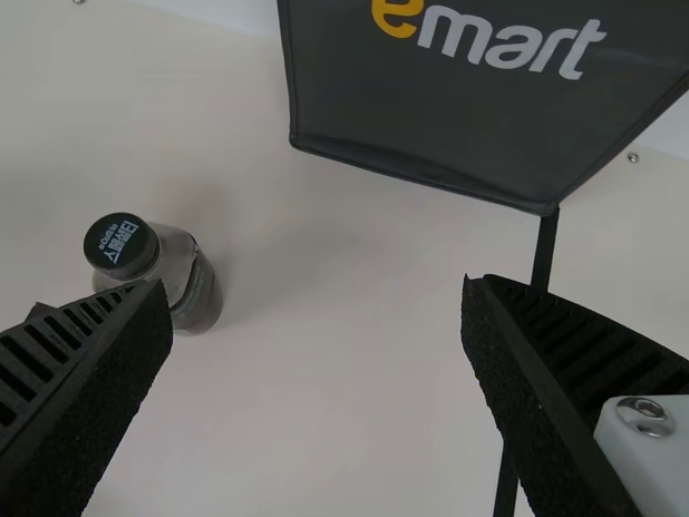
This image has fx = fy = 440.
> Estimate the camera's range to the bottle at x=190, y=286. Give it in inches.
In this image, the depth of the bottle at x=190, y=286 is roughly 12.3 in.
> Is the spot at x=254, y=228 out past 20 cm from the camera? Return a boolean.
True
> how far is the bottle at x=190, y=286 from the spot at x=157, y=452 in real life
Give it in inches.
The distance of the spot at x=157, y=452 from the bottle at x=190, y=286 is about 6.6 in.
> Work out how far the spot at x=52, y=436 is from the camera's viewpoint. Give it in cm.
Relative to the camera, the spot at x=52, y=436 sits at a depth of 6.7 cm.
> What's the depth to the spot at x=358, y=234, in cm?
The spot at x=358, y=234 lies at roughly 45.1 cm from the camera.
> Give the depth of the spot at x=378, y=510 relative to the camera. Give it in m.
The depth of the spot at x=378, y=510 is 0.366 m.
